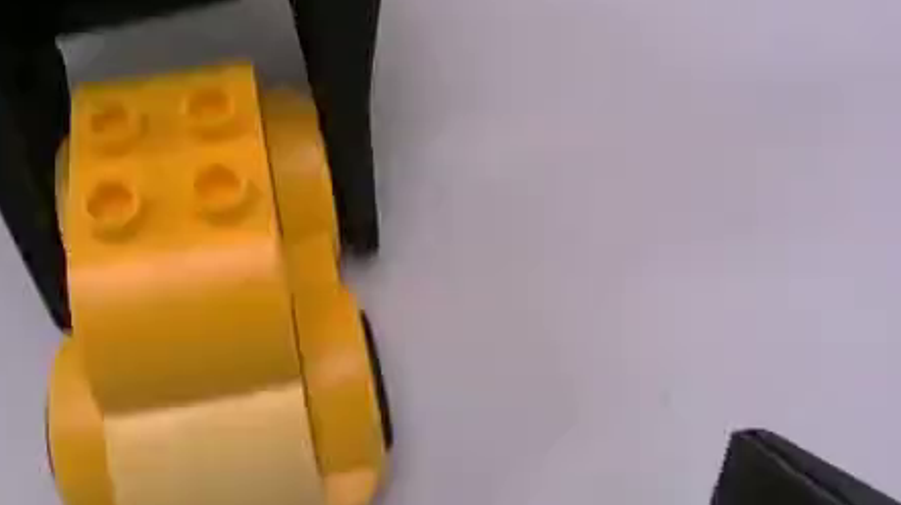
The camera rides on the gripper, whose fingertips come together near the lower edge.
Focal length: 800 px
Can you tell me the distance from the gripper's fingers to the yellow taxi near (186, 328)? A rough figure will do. 39 millimeters
